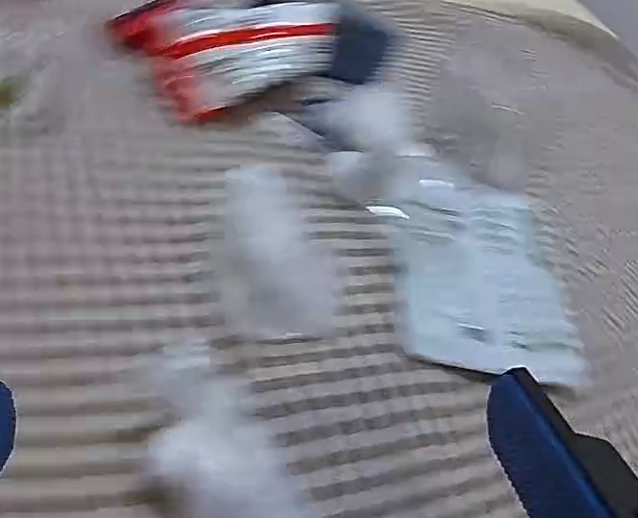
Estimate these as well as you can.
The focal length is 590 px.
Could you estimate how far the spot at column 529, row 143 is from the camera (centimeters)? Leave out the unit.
58.9
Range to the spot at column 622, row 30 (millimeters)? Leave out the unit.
1640
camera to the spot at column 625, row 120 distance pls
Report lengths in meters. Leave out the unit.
0.803
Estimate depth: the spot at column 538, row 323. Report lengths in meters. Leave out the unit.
0.352
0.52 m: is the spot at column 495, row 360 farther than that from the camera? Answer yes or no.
No.
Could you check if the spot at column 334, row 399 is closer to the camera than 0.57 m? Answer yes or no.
Yes.
